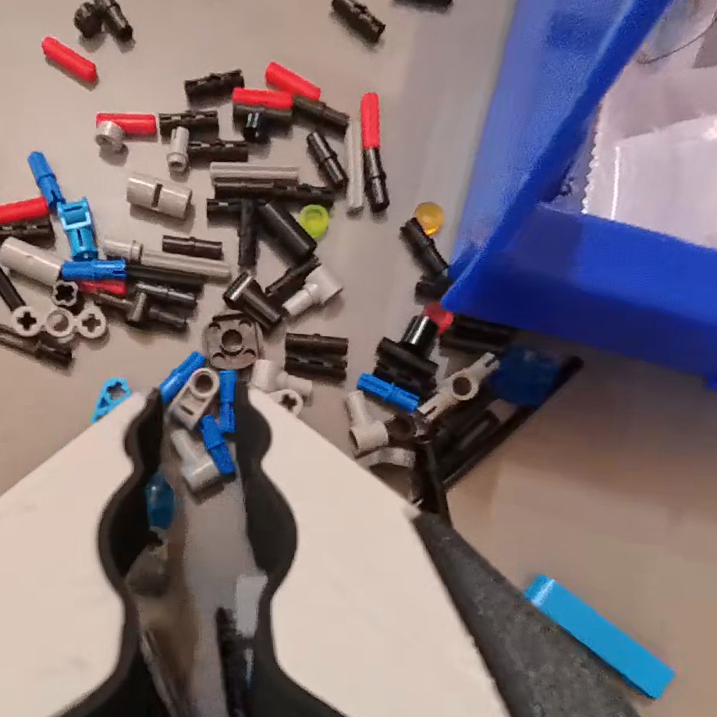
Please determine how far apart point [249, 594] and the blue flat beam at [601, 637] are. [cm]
Best guess: 8.6 centimeters.
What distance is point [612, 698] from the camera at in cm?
Estimated at 7.2 centimeters.
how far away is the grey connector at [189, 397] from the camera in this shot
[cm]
It's 15.5 centimeters away.
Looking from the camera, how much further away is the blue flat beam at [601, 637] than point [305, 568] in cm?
By about 7.9 centimeters.
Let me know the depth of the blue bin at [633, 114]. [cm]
Maybe 17.9 centimeters.
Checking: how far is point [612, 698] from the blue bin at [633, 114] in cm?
roughly 14.5 centimeters
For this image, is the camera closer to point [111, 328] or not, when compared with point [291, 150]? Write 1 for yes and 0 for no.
1
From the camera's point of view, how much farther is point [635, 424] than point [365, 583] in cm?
Around 10.5 centimeters, I think.
